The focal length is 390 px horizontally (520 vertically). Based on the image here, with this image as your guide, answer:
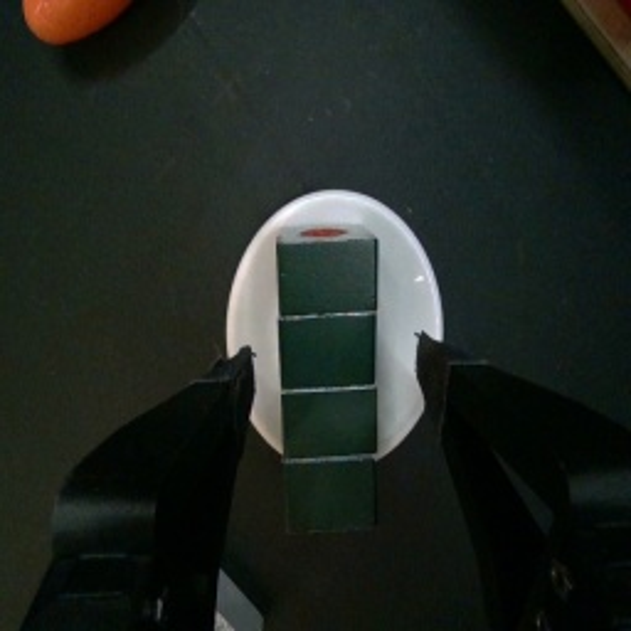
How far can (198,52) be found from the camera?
0.155m

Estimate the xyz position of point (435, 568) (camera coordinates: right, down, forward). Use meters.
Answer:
(0.054, 0.085, 0.172)

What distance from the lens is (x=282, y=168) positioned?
15.8cm

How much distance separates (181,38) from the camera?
0.509 feet

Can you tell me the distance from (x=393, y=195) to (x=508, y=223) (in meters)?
0.048

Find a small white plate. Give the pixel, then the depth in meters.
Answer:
[257, 294], 0.151 meters

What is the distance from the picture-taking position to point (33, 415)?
17.2 cm

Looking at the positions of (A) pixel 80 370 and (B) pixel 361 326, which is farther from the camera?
(A) pixel 80 370

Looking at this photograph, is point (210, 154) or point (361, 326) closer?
point (361, 326)

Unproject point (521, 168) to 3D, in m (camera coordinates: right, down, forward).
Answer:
(0.084, -0.045, 0.156)

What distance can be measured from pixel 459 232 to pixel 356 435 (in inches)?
3.20

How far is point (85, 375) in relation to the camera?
0.169 metres

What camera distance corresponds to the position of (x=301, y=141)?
0.515 feet

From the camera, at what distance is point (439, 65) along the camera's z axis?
6.03 inches

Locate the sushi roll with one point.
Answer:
(329,373)

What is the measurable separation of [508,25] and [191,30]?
0.126 meters

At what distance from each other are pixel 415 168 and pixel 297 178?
0.048 m

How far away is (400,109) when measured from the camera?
0.508 ft
